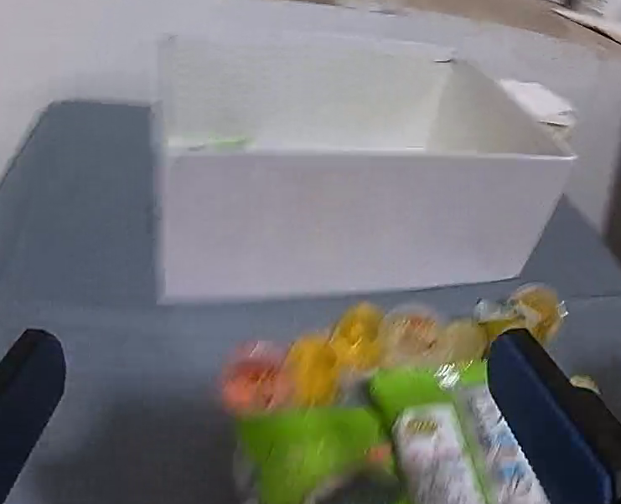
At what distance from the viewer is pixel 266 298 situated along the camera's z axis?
0.348 metres

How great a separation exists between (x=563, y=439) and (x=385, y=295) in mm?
292

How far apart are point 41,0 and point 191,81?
214 millimetres

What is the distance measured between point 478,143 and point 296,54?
0.186 m

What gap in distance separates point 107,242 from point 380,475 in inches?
9.81

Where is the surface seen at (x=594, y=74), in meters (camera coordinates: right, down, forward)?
(0.430, -0.249, 0.652)

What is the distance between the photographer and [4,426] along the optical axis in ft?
0.252

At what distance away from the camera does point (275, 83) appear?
453mm

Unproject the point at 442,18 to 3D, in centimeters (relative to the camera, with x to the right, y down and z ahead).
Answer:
(16.2, -27.5, 55.9)

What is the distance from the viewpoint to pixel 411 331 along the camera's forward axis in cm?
30.8

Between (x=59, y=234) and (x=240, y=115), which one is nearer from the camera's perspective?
(x=59, y=234)

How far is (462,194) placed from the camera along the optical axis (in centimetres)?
32.1

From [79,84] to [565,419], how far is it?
22.91 inches

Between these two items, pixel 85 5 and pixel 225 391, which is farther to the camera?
pixel 85 5

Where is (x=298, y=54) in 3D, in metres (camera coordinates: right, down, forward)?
(-0.009, -0.176, 0.439)

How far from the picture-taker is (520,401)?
3.79 inches

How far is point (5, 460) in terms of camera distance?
0.076m

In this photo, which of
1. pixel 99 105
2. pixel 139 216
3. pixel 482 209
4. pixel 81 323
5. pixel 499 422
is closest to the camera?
pixel 499 422

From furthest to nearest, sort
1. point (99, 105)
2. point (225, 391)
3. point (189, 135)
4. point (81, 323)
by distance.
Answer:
point (99, 105) → point (189, 135) → point (81, 323) → point (225, 391)

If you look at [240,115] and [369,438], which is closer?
[369,438]

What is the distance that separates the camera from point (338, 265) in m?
0.341

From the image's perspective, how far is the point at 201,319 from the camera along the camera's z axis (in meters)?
0.325

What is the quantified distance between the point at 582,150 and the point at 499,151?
43.6cm
